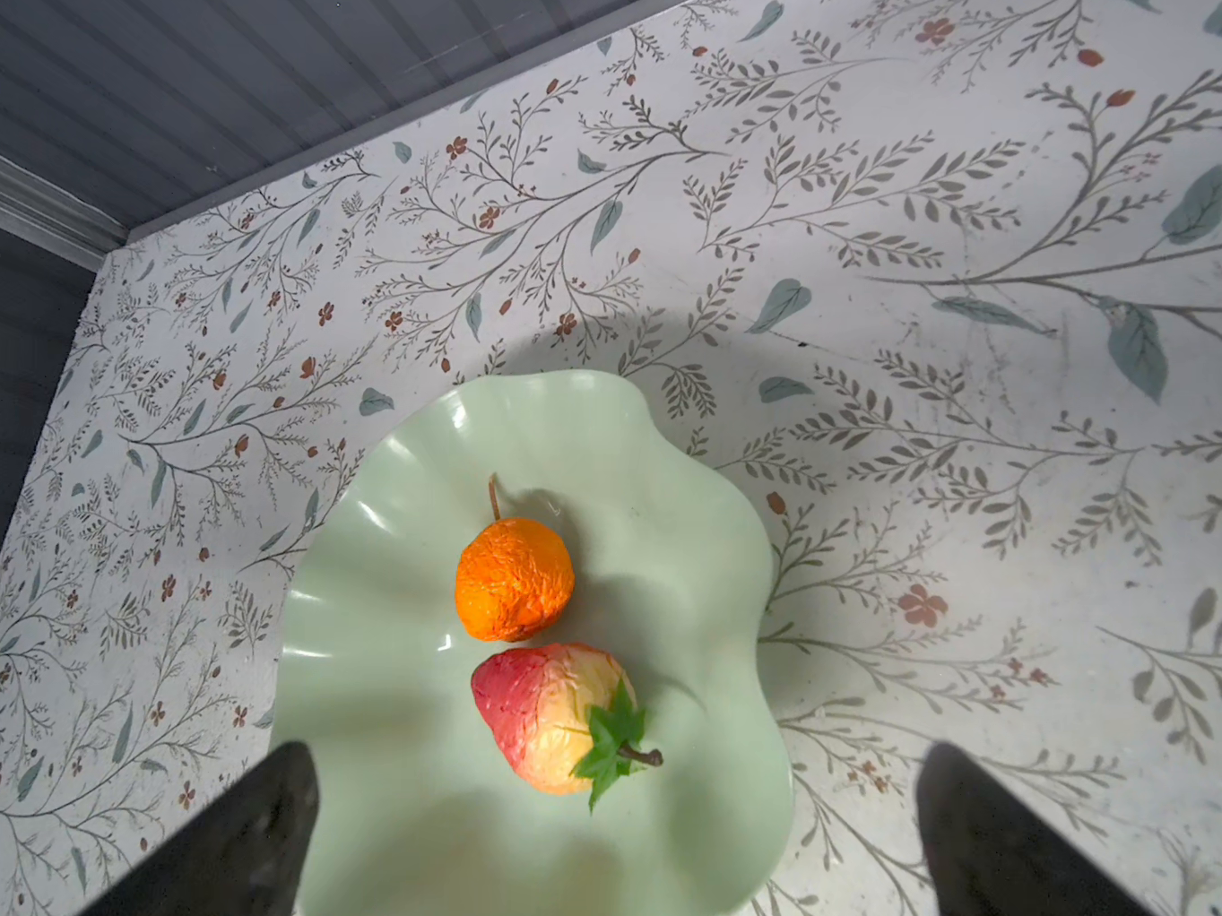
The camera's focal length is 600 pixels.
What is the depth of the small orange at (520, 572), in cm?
25.3
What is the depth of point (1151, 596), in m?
0.19
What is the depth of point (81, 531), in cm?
50.3
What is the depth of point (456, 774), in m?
0.27
